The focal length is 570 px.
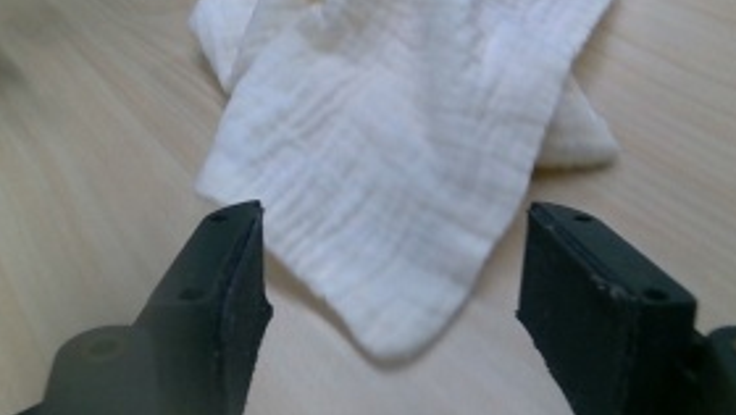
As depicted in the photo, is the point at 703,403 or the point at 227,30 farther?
the point at 227,30

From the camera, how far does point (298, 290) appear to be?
0.652 ft

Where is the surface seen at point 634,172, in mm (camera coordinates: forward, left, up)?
(210, -96, 13)

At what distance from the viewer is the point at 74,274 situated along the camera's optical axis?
218mm

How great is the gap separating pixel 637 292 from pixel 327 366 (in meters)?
0.125

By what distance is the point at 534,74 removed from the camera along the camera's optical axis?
7.97 inches

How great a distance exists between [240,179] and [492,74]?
10.0 cm

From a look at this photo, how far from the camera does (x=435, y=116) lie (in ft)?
0.672

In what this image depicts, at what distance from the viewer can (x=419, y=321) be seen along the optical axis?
0.184m

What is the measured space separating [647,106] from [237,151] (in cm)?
16.1

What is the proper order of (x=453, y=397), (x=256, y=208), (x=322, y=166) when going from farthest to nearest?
(x=322, y=166)
(x=453, y=397)
(x=256, y=208)

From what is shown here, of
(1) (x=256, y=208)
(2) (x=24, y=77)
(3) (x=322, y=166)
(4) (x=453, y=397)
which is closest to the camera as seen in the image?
(1) (x=256, y=208)

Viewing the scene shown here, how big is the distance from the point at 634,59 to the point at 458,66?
0.091 metres

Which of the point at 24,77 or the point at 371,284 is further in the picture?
the point at 24,77

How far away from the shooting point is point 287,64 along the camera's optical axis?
22.6cm

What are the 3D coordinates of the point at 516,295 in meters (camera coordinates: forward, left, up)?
(0.186, -0.047, -0.028)

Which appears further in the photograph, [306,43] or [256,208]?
[306,43]

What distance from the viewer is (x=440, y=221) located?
0.203 meters

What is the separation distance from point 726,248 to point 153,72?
0.262m

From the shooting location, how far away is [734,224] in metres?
0.192

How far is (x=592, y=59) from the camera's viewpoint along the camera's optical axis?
0.250 meters

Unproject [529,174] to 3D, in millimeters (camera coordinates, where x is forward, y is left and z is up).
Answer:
(216, -60, 12)

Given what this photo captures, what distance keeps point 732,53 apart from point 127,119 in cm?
26.9
